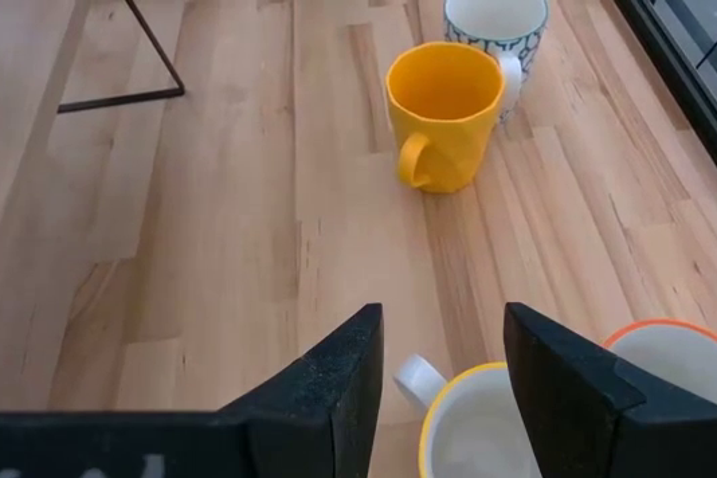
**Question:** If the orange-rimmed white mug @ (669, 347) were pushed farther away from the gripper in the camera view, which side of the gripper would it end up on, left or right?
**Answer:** right

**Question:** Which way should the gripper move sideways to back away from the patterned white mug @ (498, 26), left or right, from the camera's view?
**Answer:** left

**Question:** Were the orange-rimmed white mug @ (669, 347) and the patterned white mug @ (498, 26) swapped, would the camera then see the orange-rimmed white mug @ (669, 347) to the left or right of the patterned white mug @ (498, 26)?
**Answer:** left

